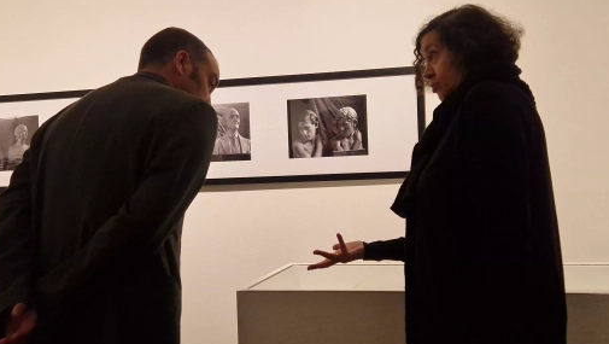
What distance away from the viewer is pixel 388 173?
224 cm

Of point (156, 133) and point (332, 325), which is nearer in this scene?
point (156, 133)

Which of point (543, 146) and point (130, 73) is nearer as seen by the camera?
point (543, 146)

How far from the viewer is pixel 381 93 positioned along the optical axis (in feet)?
7.32

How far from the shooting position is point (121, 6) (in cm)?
249

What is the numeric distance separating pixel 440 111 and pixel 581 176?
46.0 inches

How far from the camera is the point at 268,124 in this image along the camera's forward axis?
2.33 metres

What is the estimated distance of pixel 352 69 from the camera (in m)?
2.28

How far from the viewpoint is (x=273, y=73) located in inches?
92.5

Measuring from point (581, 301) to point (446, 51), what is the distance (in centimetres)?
72

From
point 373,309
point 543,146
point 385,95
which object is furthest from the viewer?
point 385,95

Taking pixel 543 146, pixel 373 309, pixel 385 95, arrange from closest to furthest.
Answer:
pixel 543 146, pixel 373 309, pixel 385 95

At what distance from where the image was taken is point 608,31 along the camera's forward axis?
2112mm

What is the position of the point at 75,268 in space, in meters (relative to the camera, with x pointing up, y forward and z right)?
(-0.21, 1.26, -0.49)

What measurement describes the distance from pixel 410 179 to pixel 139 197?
569 mm

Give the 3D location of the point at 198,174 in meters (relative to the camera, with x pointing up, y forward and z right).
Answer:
(-0.01, 1.29, -0.23)

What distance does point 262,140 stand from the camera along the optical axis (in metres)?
2.34

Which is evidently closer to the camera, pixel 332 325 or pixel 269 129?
pixel 332 325

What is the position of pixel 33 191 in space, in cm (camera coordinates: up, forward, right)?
(-5, 140, -64)

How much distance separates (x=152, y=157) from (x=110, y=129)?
130 mm

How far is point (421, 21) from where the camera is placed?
223cm

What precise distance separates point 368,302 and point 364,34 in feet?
3.68

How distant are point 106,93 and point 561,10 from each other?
163cm
